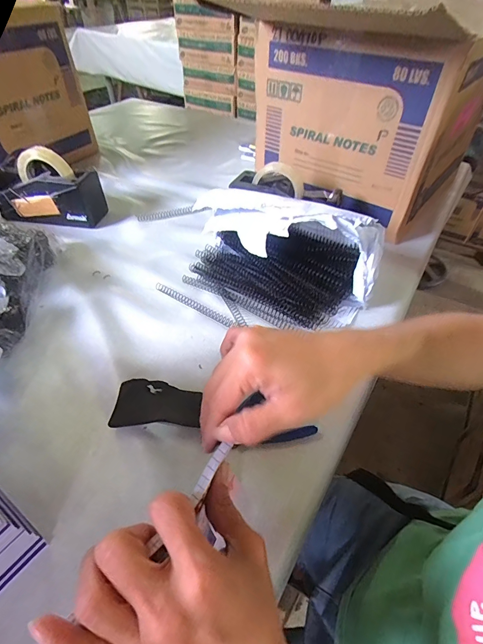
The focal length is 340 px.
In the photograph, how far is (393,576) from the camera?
0.328m

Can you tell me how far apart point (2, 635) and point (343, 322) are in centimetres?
48.3

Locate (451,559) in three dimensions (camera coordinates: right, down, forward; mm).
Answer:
(160, 181, 245)

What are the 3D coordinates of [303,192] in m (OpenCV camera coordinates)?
(0.108, -0.225, 0.610)

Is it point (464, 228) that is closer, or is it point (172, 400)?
point (172, 400)

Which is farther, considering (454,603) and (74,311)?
(74,311)

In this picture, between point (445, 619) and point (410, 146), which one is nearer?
point (445, 619)

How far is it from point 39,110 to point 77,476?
814 millimetres

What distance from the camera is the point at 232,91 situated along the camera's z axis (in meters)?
1.810

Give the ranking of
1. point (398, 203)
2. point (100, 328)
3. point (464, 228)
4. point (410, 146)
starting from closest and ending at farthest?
point (100, 328), point (410, 146), point (398, 203), point (464, 228)

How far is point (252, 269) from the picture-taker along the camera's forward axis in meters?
0.559

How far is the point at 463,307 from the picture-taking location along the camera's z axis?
1.634 m

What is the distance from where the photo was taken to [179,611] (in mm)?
152

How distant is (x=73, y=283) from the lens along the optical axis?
0.566 m

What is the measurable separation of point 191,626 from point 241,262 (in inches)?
19.08

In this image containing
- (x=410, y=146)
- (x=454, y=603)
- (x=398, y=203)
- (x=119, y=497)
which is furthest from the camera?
(x=398, y=203)

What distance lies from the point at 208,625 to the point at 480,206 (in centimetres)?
210.7

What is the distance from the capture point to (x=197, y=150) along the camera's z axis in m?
0.998

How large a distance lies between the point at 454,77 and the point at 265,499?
1.893 ft

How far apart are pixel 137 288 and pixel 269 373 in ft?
1.343

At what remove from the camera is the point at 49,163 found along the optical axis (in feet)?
2.105

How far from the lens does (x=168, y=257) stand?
618mm

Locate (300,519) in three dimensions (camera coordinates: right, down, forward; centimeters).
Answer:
(5.5, 18.4, 30.4)
